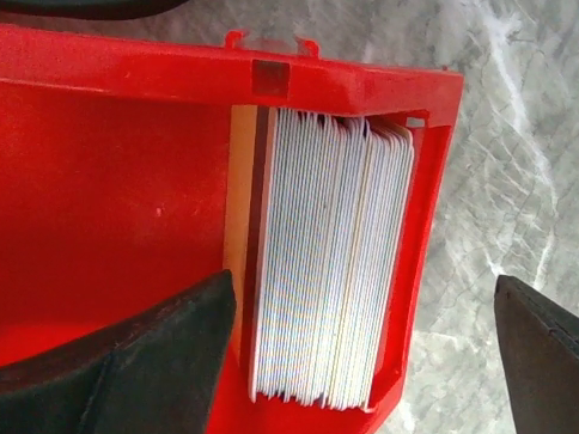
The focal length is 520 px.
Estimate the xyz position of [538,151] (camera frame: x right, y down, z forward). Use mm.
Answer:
(96, -26, 188)

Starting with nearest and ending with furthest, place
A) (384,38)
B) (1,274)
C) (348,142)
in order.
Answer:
1. (348,142)
2. (384,38)
3. (1,274)

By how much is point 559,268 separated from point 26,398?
201 mm

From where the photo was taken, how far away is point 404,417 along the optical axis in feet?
0.756

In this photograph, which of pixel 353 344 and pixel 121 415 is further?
pixel 353 344

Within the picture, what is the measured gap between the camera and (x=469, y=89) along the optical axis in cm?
17.9

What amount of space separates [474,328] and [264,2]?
153mm

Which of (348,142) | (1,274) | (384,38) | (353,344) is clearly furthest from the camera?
(1,274)

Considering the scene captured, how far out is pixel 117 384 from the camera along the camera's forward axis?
0.090m

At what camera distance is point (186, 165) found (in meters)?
0.183

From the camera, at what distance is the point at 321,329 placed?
0.145 m

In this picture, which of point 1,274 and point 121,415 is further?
point 1,274

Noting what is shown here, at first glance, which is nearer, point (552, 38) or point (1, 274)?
point (552, 38)

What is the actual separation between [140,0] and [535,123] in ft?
0.455

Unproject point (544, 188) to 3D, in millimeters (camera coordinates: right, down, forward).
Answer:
(102, -12, 193)

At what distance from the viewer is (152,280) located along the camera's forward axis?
7.74 inches

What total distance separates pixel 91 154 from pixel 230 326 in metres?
0.076

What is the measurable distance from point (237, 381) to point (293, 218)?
65 mm

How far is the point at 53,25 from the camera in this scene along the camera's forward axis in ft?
0.554

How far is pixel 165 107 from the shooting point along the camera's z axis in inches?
6.95

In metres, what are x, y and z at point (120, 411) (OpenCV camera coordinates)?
(-0.027, 0.032, 0.091)

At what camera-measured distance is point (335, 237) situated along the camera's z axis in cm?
13.6

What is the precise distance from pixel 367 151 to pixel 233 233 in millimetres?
58
